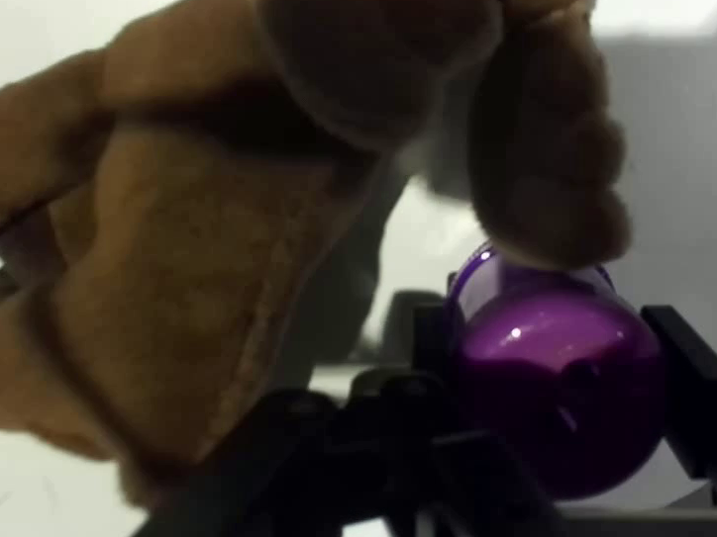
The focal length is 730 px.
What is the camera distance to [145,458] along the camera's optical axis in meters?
0.131

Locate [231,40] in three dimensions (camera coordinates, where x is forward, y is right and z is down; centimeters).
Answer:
(13.6, -2.3, -4.3)

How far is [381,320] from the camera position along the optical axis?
0.214 meters

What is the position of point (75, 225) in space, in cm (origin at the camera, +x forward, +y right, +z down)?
(16.8, -6.3, -1.0)

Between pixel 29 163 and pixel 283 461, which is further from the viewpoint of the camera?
pixel 29 163

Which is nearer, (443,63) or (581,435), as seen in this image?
(443,63)

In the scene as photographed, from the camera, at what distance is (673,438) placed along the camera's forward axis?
14.3 centimetres

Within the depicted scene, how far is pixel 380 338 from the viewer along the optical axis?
0.215m

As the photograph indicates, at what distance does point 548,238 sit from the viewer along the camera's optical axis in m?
0.153

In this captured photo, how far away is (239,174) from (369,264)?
80 mm

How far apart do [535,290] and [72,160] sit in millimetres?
106

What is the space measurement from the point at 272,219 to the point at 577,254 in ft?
0.210

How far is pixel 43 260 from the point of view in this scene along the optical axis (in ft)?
0.564

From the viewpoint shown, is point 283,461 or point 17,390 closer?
point 283,461

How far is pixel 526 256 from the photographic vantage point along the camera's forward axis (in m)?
0.157

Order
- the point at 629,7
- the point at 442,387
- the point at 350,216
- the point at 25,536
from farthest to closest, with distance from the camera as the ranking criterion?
1. the point at 25,536
2. the point at 629,7
3. the point at 350,216
4. the point at 442,387

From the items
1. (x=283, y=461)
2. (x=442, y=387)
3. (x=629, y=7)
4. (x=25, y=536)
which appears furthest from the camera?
(x=25, y=536)

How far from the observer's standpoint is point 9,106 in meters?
0.169

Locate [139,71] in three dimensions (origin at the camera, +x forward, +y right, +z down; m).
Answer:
(0.146, -0.043, -0.039)

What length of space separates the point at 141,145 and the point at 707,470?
0.122 meters

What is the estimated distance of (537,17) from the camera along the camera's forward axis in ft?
0.475

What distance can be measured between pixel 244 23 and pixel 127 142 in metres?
0.032
